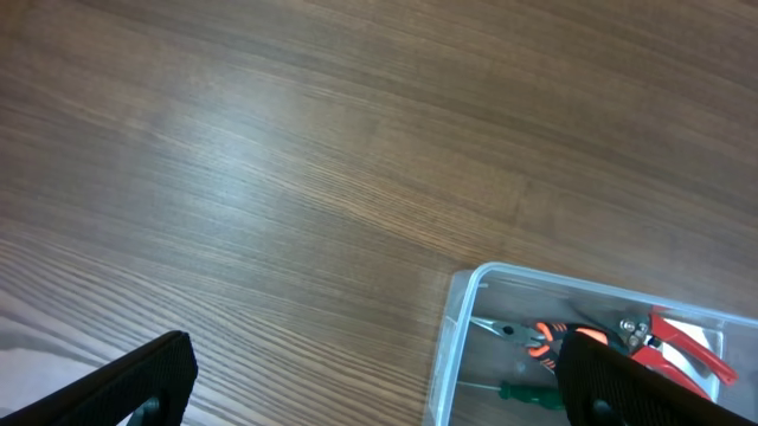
(1) Am I to the right of the green screwdriver at (538, 395), meaning I should slide left?
(1) Yes
(2) No
Solution: 2
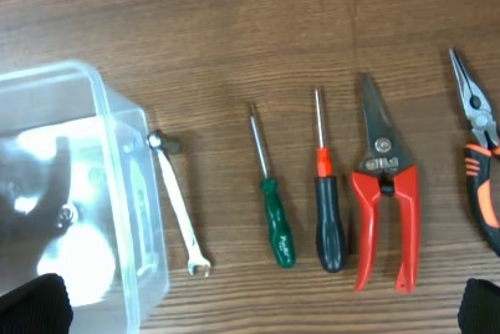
(2) Am I to the right of the wrench at (163, 145), meaning I should slide left?
(1) No
(2) Yes
Solution: 2
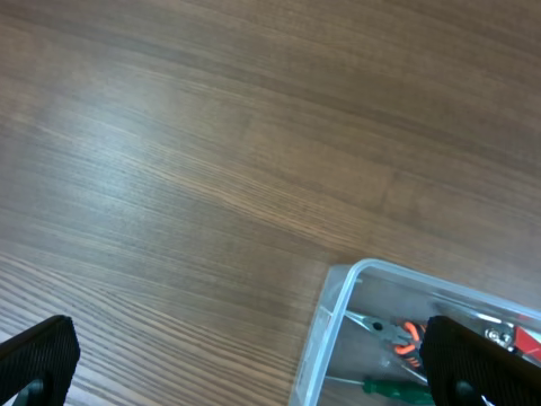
(3) Am I to the right of the green screwdriver at (377, 387), meaning I should slide left?
(1) No
(2) Yes
Solution: 1
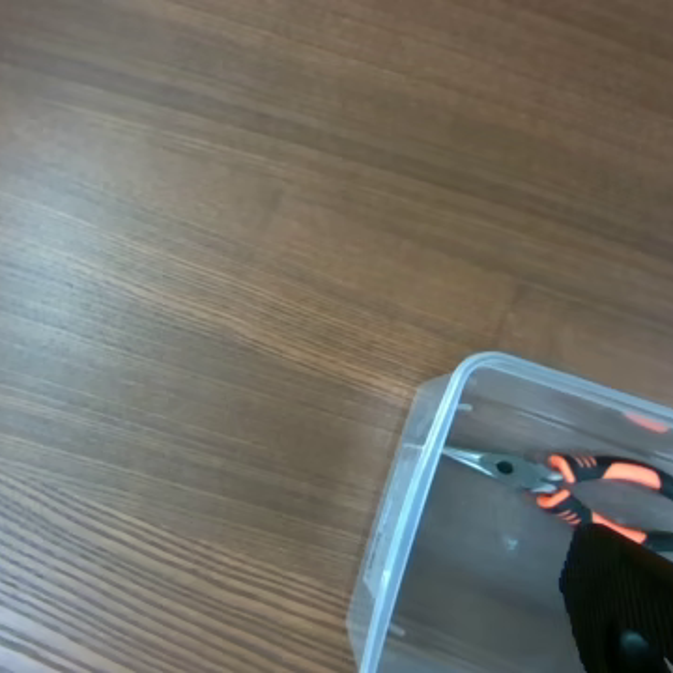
(4) Am I to the right of the pliers at (546, 477), meaning I should slide left?
(1) No
(2) Yes
Solution: 1
